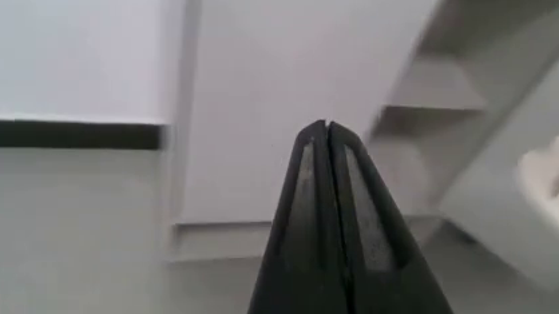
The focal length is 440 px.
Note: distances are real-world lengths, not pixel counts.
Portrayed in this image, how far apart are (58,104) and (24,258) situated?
0.892 feet

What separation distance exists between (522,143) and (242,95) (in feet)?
1.36

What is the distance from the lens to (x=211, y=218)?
1.936 ft

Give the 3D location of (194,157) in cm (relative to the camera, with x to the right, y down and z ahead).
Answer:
(-9.5, -0.1, 49.4)

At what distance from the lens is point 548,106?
0.56 metres

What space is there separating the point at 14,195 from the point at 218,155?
0.50 meters

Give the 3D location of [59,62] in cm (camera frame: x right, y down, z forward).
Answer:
(-32.6, -14.1, 64.7)

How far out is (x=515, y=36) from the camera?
56.7cm

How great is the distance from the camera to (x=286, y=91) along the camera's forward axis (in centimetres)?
46.5

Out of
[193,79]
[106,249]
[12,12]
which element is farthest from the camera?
[106,249]

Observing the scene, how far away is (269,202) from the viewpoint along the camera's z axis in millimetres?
600

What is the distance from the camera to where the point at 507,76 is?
1.929 ft

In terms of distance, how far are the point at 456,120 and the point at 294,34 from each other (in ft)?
1.30

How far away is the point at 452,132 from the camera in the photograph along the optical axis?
2.320 ft

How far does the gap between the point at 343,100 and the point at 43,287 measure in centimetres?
58.3

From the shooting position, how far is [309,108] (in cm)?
49.6

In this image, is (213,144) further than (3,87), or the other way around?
(3,87)

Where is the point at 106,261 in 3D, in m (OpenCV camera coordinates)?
(-0.304, 0.183, 0.768)

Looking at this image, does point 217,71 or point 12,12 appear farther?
point 12,12

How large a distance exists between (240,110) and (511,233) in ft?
1.64

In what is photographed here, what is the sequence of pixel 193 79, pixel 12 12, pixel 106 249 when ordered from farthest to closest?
pixel 106 249, pixel 12 12, pixel 193 79

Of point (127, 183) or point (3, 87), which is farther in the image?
point (127, 183)

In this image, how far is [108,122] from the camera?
747 mm
